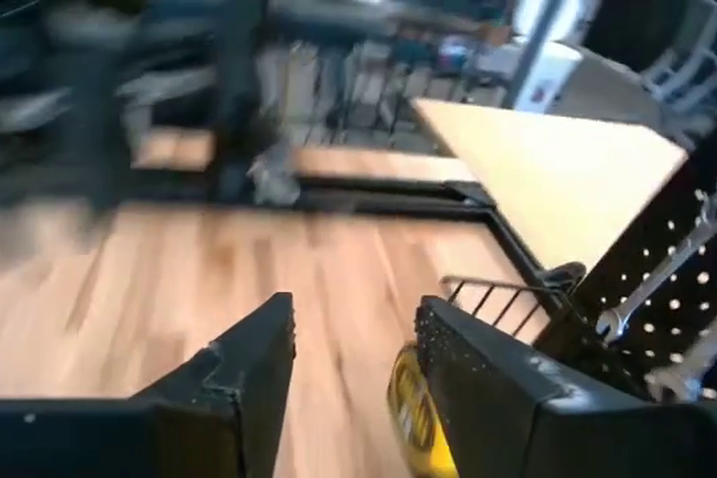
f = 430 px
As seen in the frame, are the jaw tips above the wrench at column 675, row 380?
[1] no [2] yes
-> 2
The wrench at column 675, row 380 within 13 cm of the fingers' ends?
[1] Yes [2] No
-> 2
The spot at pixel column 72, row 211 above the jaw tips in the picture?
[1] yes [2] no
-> 1
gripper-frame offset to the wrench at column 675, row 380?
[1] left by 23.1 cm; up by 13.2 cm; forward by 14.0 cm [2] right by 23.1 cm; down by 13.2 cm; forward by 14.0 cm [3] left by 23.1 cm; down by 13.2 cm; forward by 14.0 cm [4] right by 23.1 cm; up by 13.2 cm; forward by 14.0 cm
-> 2
